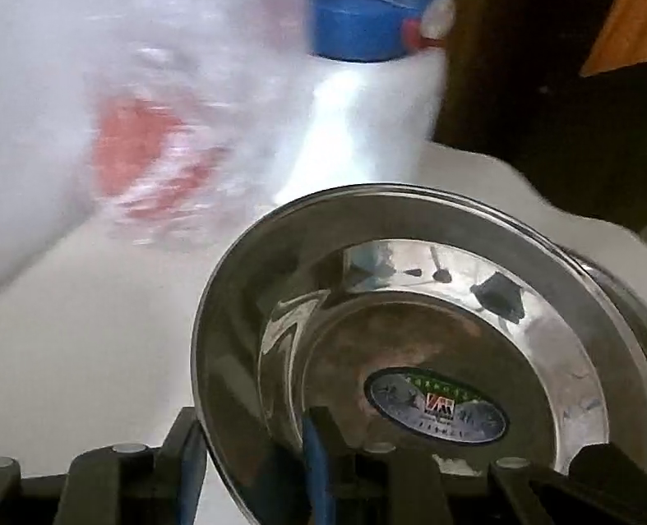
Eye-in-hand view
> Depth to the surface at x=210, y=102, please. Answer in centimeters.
25.9 cm
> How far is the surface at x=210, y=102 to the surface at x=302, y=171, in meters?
0.075 m
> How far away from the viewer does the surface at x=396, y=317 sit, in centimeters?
20.0 cm
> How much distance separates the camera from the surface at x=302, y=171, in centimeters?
32.0 cm
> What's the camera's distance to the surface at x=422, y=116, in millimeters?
315 mm
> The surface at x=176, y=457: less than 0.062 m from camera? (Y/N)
N
